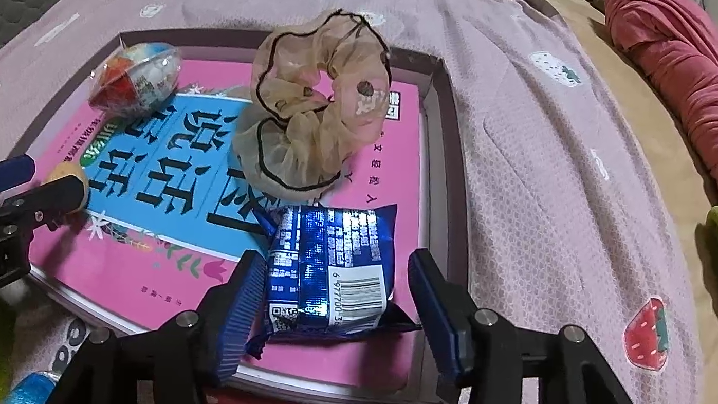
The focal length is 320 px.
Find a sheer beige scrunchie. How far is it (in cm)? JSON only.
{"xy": [312, 103], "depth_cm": 16.6}
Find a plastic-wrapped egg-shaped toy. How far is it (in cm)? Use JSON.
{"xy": [135, 83], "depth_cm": 17.6}
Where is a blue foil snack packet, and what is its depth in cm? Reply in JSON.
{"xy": [328, 268], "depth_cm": 12.1}
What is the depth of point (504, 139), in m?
0.207
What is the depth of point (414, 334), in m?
0.127
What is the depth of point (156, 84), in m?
0.187
